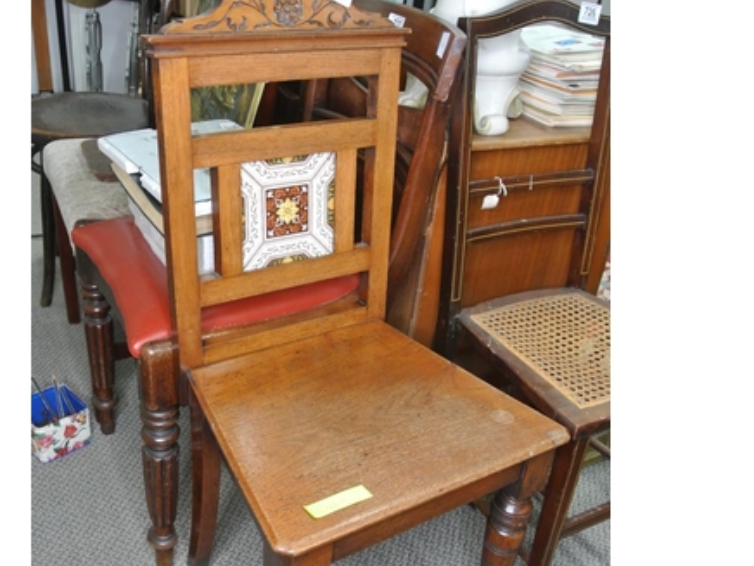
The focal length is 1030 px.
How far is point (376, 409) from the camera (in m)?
1.33
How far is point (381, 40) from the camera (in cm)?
130.8
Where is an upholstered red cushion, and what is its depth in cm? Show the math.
Location: (153, 286)
Opposite edges: (73, 241), (353, 289)
Size in pixels = √((353 − 73)² + (289 − 241)²) = 284 px
Real size ≈ 40.6 cm
Depth = focal length × real size / size in pixels = 1030 × 40.6 / 284 = 147.2 cm
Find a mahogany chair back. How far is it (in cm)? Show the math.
Location: (412, 158)
Opposite edges: (408, 6), (415, 338)
Size in pixels = √((415 − 408)² + (338 − 6)²) = 332 px
Real size ≈ 46.8 cm
Depth = focal length × real size / size in pixels = 1030 × 46.8 / 332 = 145.2 cm
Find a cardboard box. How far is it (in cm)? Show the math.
Location: (57, 424)
Opposite edges: (52, 461), (64, 385)
Size in pixels = √((64 − 52)² + (461 − 385)²) = 77 px
Real size ≈ 13.8 cm
Depth = focal length × real size / size in pixels = 1030 × 13.8 / 77 = 184.6 cm
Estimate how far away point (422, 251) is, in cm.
151.3
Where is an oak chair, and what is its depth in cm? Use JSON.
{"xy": [332, 362], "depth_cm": 140.7}
